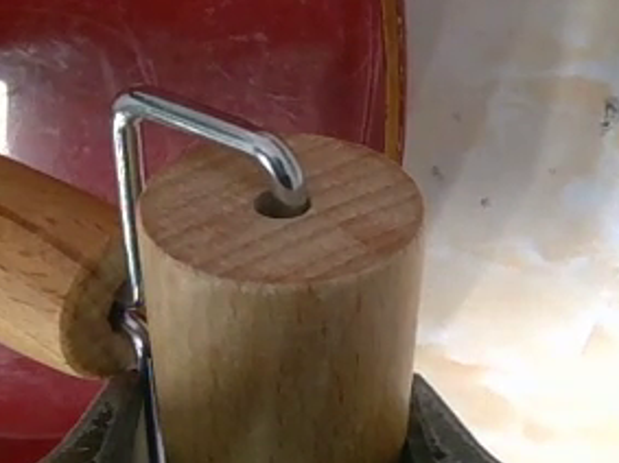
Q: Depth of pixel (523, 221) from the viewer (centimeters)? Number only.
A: 17.1
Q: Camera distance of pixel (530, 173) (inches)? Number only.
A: 6.5
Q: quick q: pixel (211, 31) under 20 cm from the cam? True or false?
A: true
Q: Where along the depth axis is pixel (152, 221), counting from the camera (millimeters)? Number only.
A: 103
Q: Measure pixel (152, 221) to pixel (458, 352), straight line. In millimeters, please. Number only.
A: 109
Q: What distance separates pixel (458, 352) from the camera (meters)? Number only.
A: 0.196
